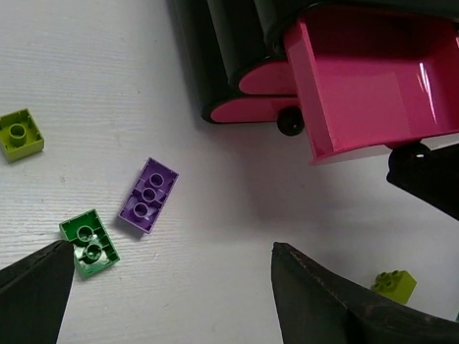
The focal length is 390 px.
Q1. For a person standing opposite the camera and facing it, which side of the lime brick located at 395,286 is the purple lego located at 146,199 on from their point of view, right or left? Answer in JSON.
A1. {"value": "right"}

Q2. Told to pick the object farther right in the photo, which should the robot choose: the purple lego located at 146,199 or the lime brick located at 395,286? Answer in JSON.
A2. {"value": "the lime brick"}

